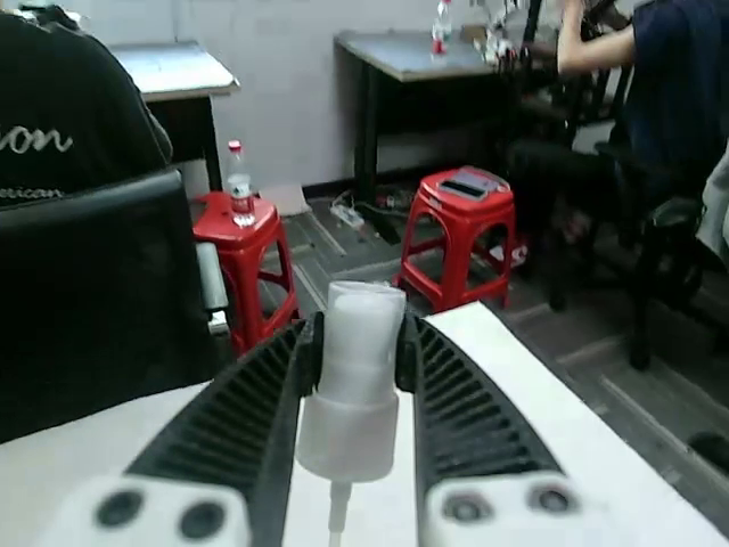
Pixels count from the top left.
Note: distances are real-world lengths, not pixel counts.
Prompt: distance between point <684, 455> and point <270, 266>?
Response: 139.2 cm

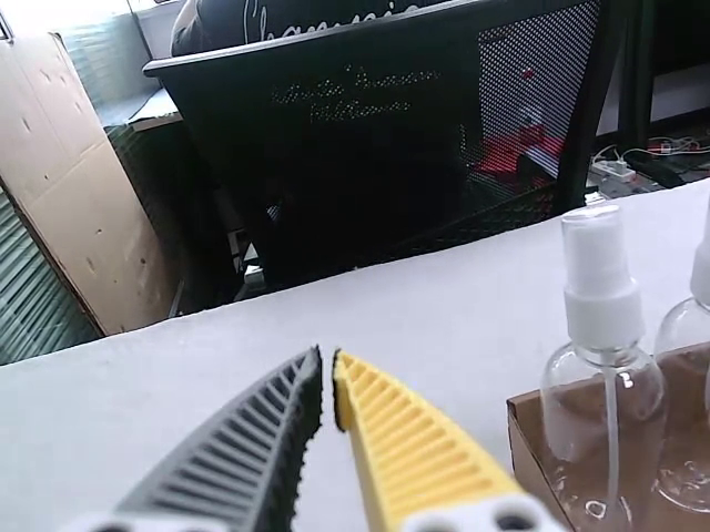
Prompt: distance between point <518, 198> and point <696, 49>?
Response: 145.8 cm

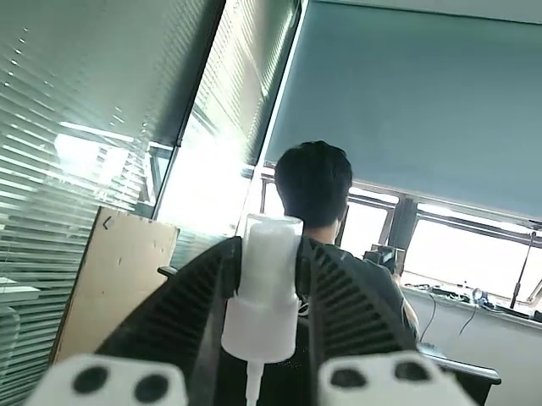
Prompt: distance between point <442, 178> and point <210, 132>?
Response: 115.4 cm

